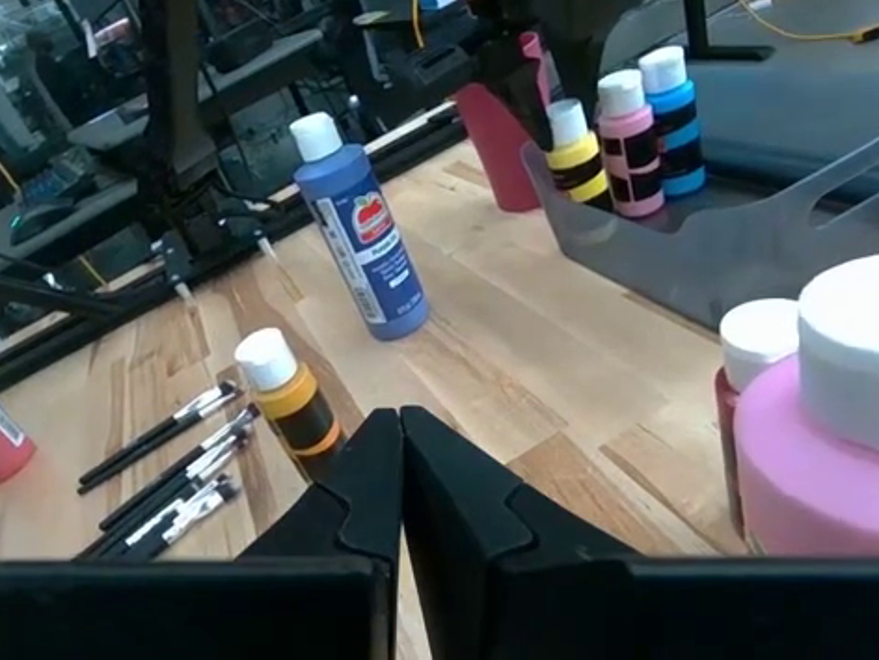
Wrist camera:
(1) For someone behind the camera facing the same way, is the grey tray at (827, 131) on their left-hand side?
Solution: no
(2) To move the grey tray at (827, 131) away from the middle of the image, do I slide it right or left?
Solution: right
